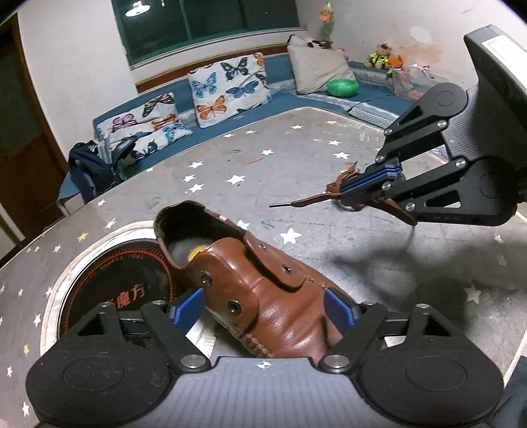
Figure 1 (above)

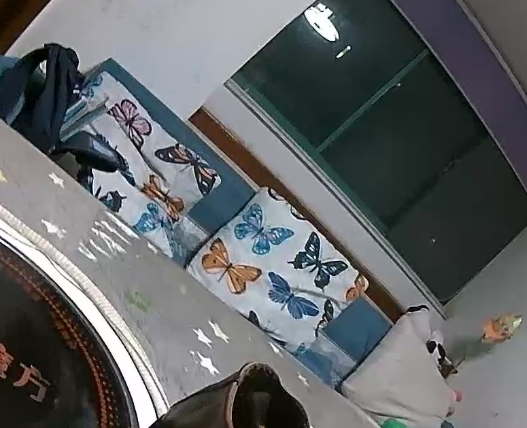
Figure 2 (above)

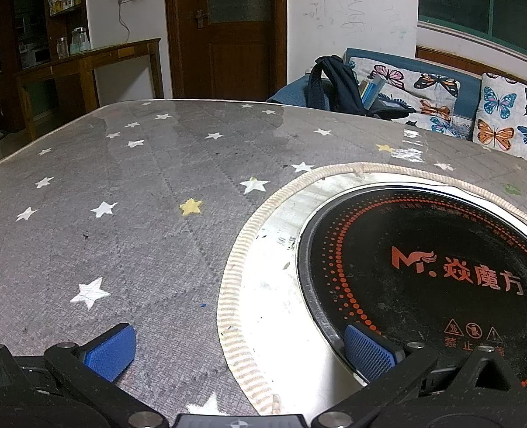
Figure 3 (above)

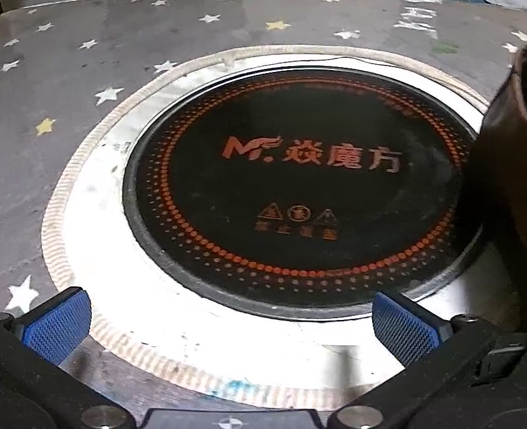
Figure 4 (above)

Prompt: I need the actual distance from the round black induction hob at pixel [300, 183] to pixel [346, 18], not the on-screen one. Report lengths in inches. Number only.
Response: 9.9

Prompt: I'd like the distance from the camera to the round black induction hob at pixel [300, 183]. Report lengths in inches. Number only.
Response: 9.6

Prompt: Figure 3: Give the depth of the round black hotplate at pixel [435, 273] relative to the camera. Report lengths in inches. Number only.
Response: 7.4

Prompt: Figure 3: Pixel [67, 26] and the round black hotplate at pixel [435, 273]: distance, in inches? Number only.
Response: 130.6

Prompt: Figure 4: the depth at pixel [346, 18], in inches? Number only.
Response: 16.0

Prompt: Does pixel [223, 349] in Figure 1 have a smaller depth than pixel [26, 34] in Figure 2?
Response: Yes.

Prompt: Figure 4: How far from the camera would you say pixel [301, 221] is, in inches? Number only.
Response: 8.8

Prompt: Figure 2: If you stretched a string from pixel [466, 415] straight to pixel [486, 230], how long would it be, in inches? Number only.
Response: 49.5

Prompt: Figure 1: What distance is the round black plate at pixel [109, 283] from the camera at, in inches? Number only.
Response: 11.5

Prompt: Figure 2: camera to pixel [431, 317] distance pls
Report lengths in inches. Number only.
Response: 95.1

